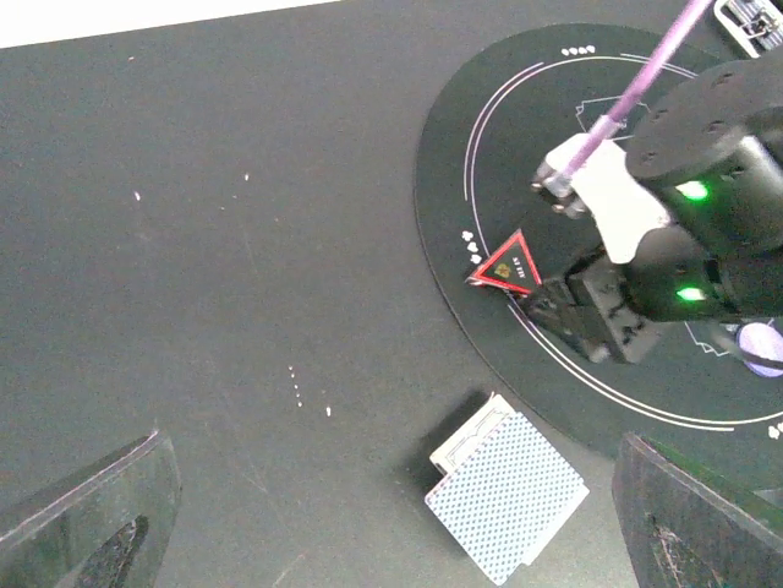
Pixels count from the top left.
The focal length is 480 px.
Operator: Would a robot that believes the red triangle located at (480, 276) is further right than the violet-blue disc located at (760, 339) in this view be mistaken?
Robot: Yes
Operator: Looking from the camera, on which side of the violet-blue disc located at (760, 339) would you fail to find the red triangle located at (480, 276), left or right?
Robot: Right
